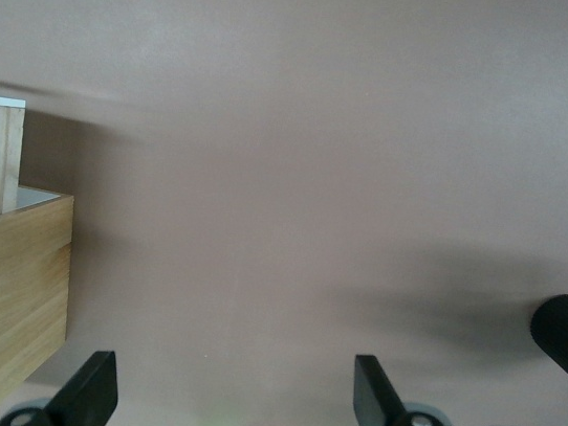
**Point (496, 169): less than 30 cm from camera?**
No.

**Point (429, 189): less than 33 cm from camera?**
No.

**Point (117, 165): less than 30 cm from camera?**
No.

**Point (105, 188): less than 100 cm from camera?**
Yes.

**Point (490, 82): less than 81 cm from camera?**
Yes.

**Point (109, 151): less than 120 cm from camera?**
Yes.

